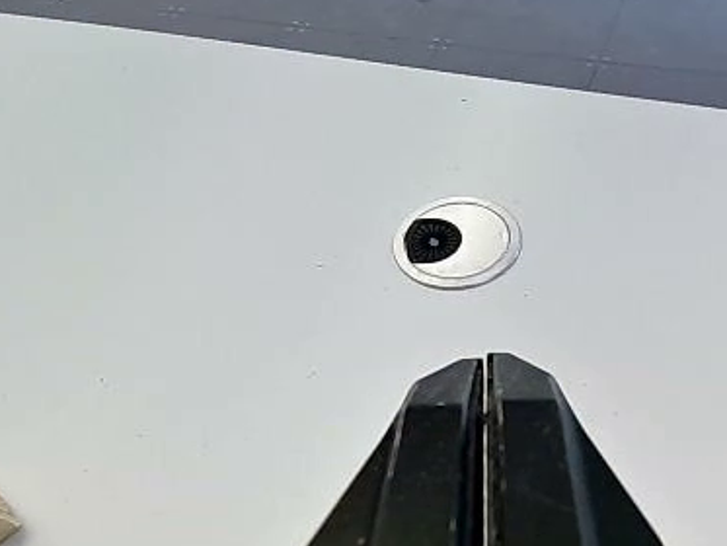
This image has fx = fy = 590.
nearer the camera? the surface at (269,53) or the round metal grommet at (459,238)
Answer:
the round metal grommet at (459,238)
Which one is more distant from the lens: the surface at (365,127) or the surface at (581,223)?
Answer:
the surface at (365,127)
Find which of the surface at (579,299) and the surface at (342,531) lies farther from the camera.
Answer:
the surface at (579,299)
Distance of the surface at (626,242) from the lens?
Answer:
roughly 25.7 cm
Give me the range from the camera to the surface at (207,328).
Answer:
roughly 27.3 cm
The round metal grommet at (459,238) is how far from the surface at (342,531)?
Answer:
roughly 22.6 cm
